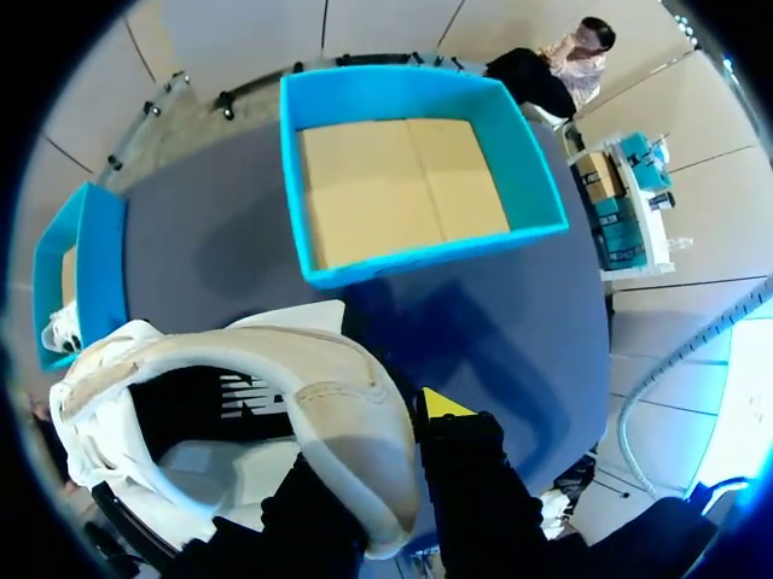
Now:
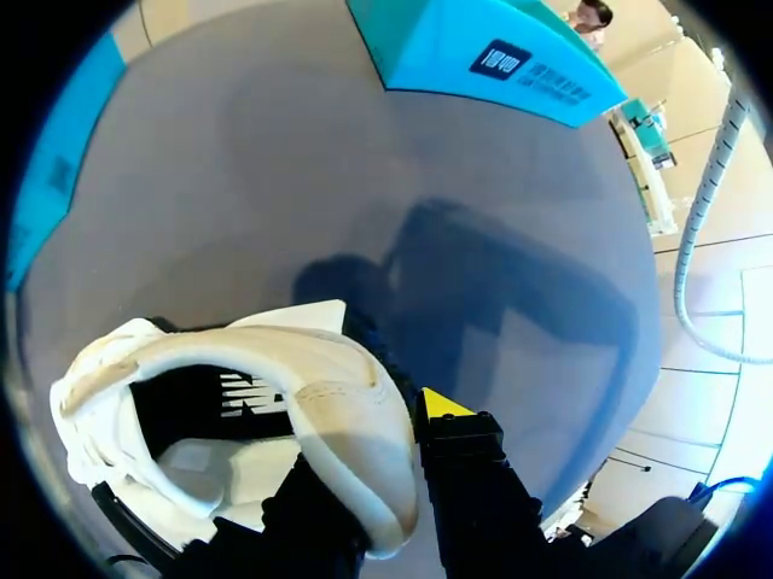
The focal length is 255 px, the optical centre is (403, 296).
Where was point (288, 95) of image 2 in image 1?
[259, 305]
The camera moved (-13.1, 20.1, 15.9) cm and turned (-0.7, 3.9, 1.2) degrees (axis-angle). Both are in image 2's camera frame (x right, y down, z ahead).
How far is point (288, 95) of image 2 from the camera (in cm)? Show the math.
Same point in image 1: (259, 305)
Lens distortion: too large to triangulate
Depth ≈ 16.3 cm
